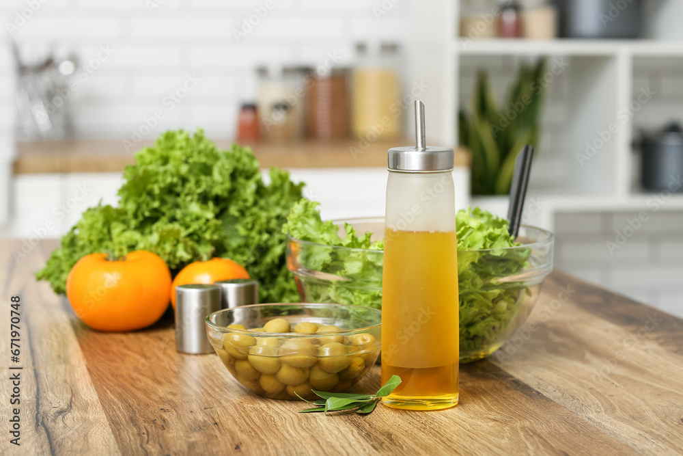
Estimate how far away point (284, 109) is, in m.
2.740
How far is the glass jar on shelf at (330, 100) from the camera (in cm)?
278.7
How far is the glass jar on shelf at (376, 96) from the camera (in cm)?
276.2
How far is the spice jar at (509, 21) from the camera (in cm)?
253.1
